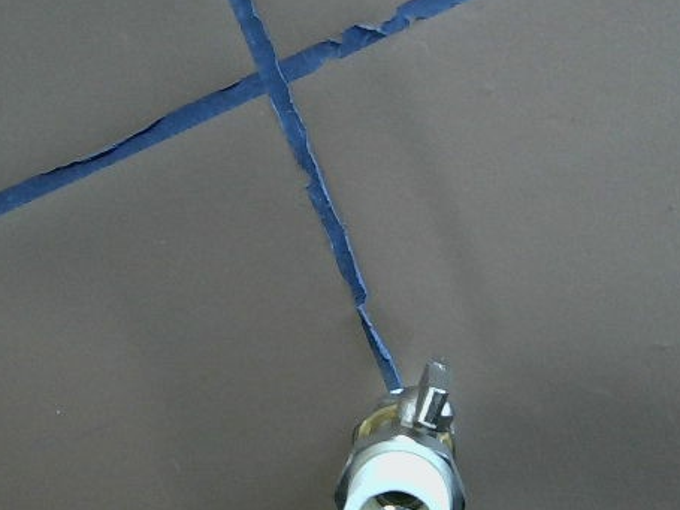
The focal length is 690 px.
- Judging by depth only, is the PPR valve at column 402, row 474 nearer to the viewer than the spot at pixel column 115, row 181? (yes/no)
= yes
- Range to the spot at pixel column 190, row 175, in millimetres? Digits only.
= 308
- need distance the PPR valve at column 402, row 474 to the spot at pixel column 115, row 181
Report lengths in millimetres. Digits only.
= 189
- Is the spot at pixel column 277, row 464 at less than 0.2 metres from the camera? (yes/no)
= no
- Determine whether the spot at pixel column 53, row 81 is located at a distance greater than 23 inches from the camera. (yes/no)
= no
